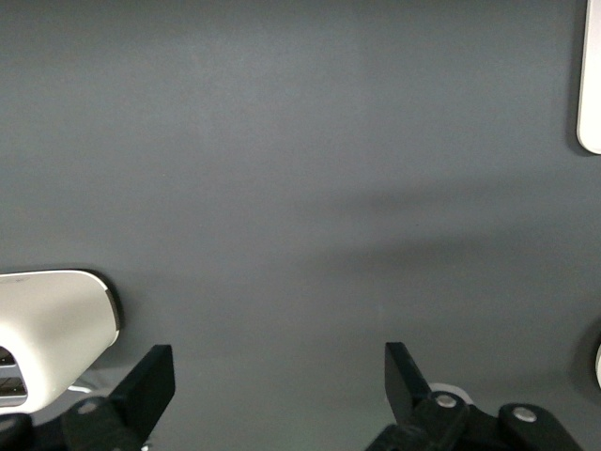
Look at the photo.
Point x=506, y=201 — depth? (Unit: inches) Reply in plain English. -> The picture puts point x=506, y=201 at a depth of 19.5 inches.
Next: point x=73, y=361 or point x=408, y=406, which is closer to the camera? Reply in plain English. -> Of point x=73, y=361 and point x=408, y=406, the shallower in depth is point x=408, y=406.
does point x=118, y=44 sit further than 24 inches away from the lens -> No.
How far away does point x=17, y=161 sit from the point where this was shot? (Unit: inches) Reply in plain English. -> The scene depth at point x=17, y=161 is 20.1 inches.
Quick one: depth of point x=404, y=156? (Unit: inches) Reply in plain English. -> Along the camera's viewing axis, point x=404, y=156 is 19.1 inches out.
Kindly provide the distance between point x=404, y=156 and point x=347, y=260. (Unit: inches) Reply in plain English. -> Point x=404, y=156 and point x=347, y=260 are 6.5 inches apart.
